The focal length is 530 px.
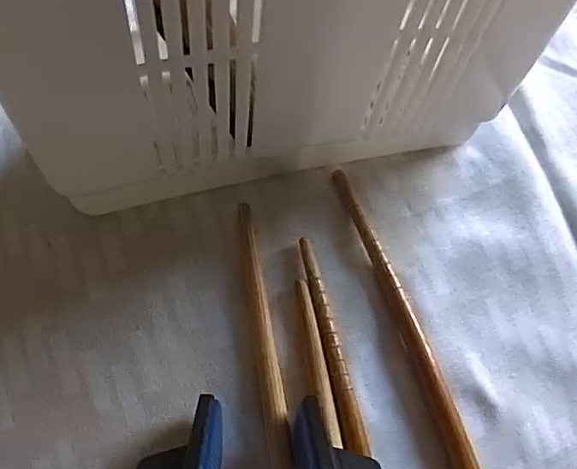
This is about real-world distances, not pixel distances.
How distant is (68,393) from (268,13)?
10.2cm

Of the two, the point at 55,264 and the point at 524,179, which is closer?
the point at 55,264

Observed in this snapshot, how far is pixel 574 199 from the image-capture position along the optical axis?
16.5cm

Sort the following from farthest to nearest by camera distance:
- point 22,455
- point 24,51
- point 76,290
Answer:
point 76,290
point 22,455
point 24,51

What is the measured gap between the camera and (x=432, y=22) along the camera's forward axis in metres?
0.103

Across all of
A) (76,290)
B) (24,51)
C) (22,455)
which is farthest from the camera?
(76,290)

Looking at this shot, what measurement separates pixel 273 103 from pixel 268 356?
2.42 inches

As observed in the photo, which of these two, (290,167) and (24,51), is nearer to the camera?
(24,51)

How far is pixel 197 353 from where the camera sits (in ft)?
0.430

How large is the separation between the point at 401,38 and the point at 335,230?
2.38 inches

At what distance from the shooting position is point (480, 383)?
0.443 ft

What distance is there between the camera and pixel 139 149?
0.395 feet

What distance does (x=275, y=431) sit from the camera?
0.123 metres

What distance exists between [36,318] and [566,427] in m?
0.154

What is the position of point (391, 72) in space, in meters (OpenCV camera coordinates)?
(0.024, -0.038, 0.117)

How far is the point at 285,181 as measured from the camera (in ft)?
0.506

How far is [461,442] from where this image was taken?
0.409 feet

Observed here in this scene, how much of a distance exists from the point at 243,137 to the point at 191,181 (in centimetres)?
2.2

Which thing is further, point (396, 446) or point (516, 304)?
point (516, 304)

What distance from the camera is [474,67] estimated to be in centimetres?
12.4

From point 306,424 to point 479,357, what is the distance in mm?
61

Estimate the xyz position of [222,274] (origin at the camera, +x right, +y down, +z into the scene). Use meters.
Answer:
(-0.018, 0.011, 0.141)

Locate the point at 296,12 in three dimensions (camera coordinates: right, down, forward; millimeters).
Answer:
(2, -41, 92)
